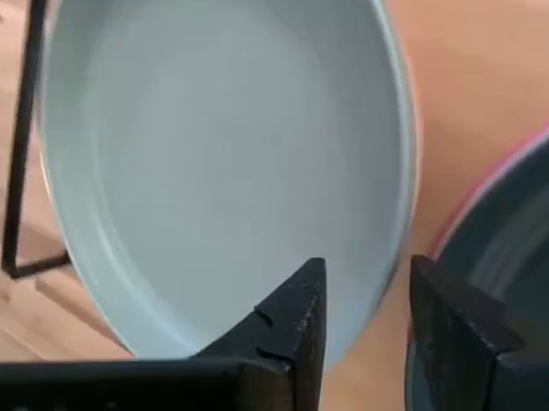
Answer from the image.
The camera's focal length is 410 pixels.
### Next, the distance between the surface at (x=410, y=365) and the surface at (x=547, y=225).
(A) 63 mm
(B) 119 mm
A

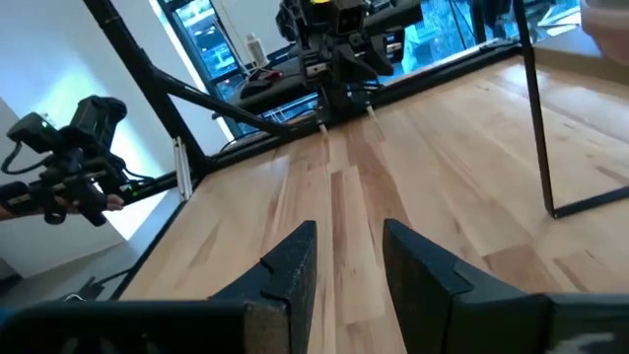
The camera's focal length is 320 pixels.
### Next, the distance between the surface at (x=578, y=290) and the surface at (x=508, y=56).
(A) 570 mm
(B) 140 mm
(C) 283 mm
A

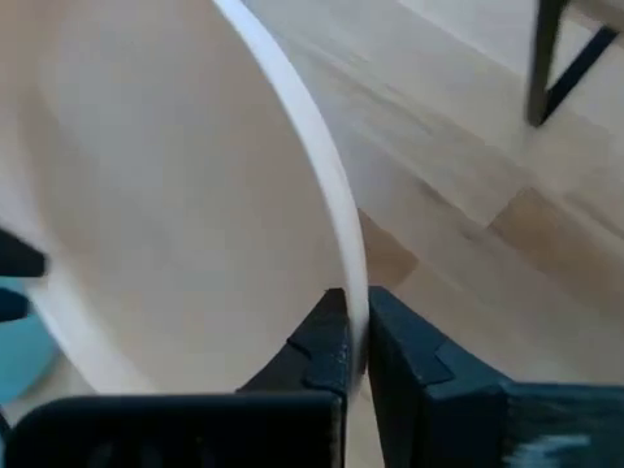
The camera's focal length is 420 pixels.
### Next, the distance between the surface at (x=620, y=341) and the surface at (x=490, y=196).
(A) 58 mm
(B) 115 mm
B

